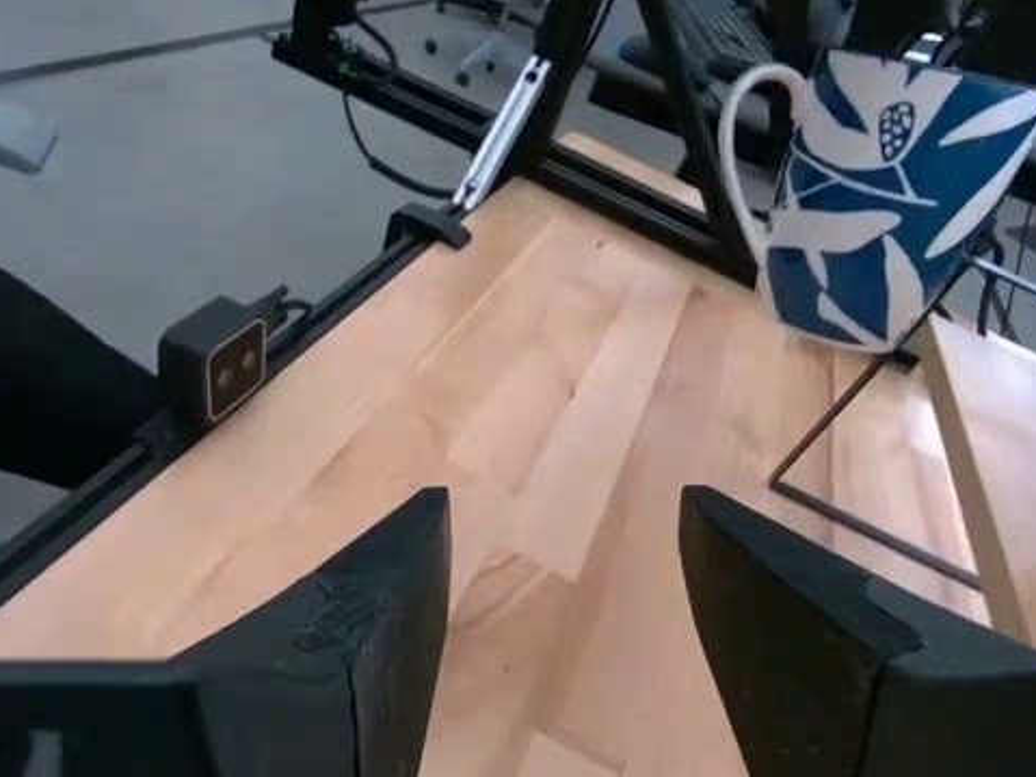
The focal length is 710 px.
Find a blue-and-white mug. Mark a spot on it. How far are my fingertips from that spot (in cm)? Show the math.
Where the fingertips would meet: at (575, 514), depth ≈ 10.9 cm
Blue-and-white mug: at (913, 137), depth ≈ 24.6 cm
Forward = object depth − fingertip depth = 24.6 − 10.9 = 13.7 cm
Right of the fingertips ≈ 13.2 cm
Down from the fingertips ≈ -10.8 cm
Distance = √(forward² + right² + down²) = √(13.7² + 13.2² + (-10.8)²) = 21.9 cm
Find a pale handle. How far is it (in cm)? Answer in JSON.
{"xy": [794, 76], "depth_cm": 28.9}
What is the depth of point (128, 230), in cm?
171.2
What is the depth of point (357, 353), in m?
0.425
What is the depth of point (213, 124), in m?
2.216
